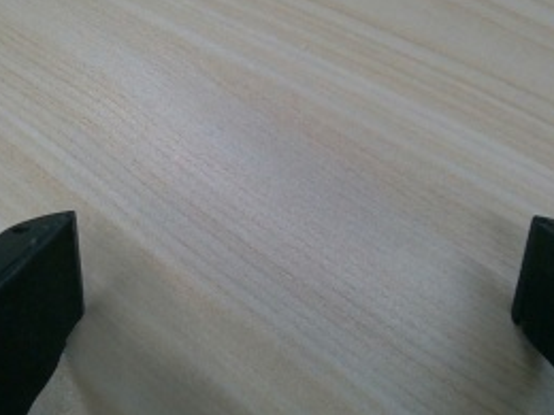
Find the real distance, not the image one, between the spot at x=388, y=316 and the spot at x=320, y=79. 2.6 in
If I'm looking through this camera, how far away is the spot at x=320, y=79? 5.1 in
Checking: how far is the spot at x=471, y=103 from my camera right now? 5.0 in
